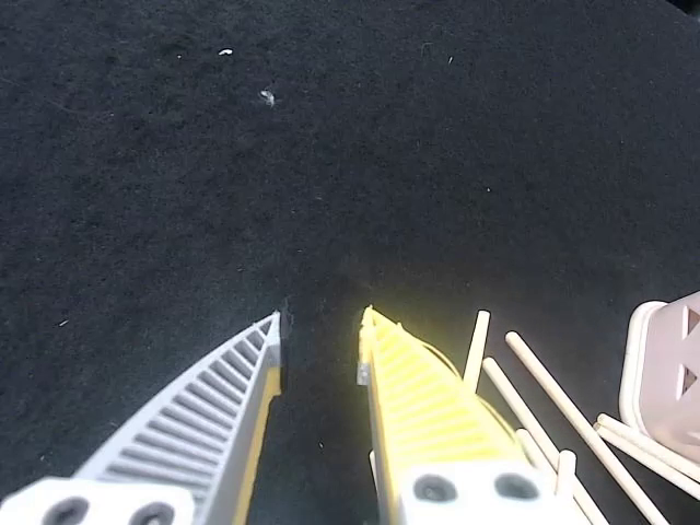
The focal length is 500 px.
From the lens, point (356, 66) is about 24.7 cm away.
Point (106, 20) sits 22.3 cm from the camera.
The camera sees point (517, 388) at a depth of 20.2 cm.
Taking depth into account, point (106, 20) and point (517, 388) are 23.8 cm apart.
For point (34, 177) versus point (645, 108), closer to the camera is point (34, 177).
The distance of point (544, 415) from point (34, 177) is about 21.8 cm.
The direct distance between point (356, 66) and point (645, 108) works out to 17.1 cm.
